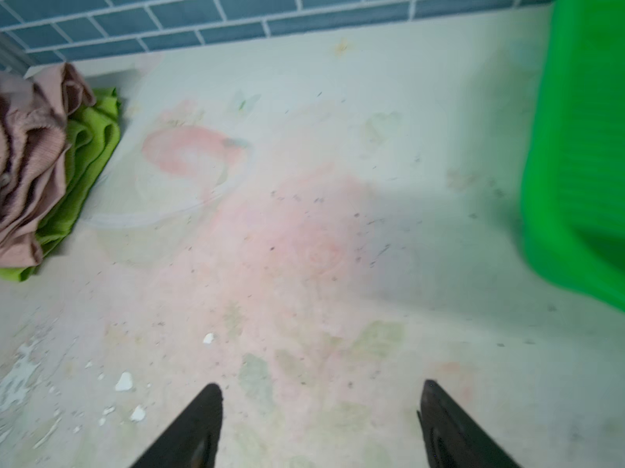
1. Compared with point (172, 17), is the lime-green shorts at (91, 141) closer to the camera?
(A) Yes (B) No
A
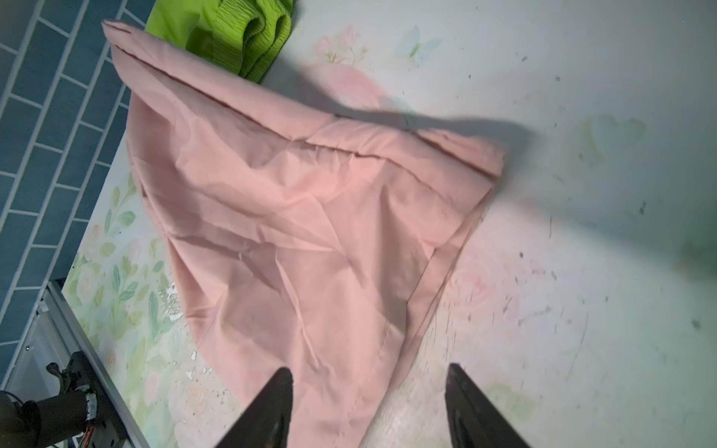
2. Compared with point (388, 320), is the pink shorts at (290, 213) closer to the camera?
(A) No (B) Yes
A
